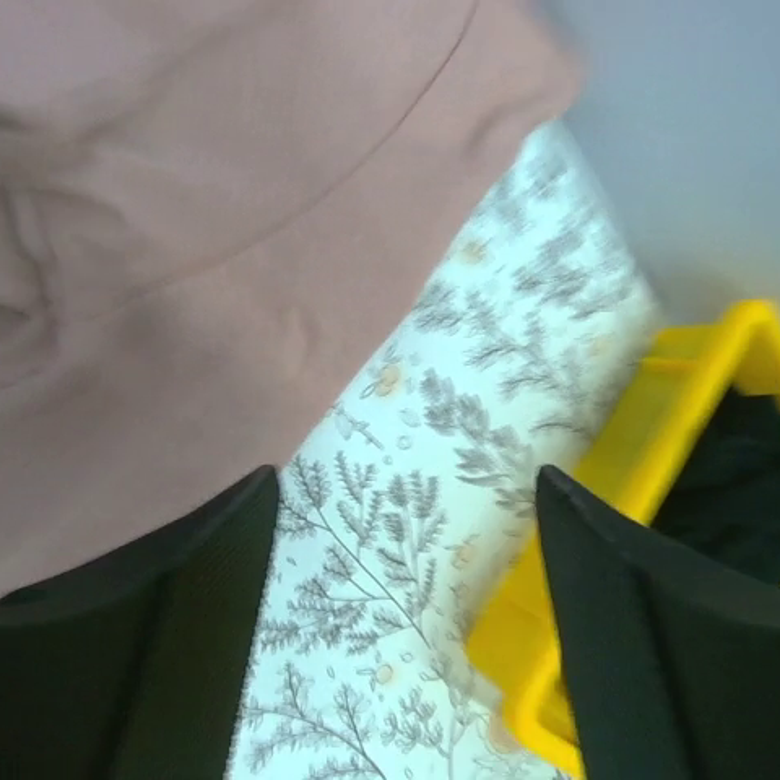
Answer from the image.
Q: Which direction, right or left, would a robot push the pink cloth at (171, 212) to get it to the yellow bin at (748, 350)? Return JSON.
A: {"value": "right"}
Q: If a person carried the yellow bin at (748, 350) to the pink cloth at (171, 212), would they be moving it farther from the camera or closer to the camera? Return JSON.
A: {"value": "closer"}
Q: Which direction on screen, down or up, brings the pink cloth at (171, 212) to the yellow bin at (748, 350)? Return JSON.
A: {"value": "down"}
